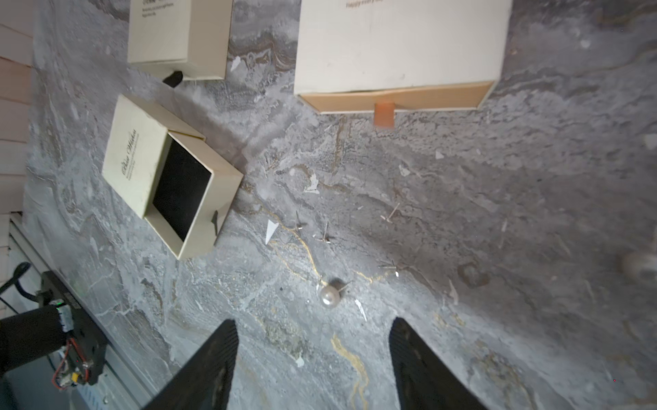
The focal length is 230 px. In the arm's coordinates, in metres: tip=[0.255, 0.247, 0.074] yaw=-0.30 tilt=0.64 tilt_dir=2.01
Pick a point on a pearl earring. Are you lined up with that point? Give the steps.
Pearl earring: pixel (330, 295)
Going straight down, the gripper lands at: (359, 284)
Error right in the picture ≈ -0.017 m
Error up in the picture ≈ -0.006 m
Picture right, in the arm's axes = (cos(yaw), sin(yaw)) = (cos(-0.30), sin(-0.30)) = (0.955, -0.296)
Picture up, in the arm's axes = (-sin(yaw), cos(yaw)) = (0.296, 0.955)
Move = error right · picture right + error up · picture up = -0.017 · (0.955, -0.296) + (-0.006) · (0.296, 0.955) = (-0.018, -0.001) m
Target = tip + move = (0.255, 0.247) + (-0.018, -0.001) = (0.237, 0.246) m
Length of the move = √((-0.018)² + (-0.001)²) = 0.018 m
Lined up (within 0.02 m)? 0.018 < 0.02, so yes
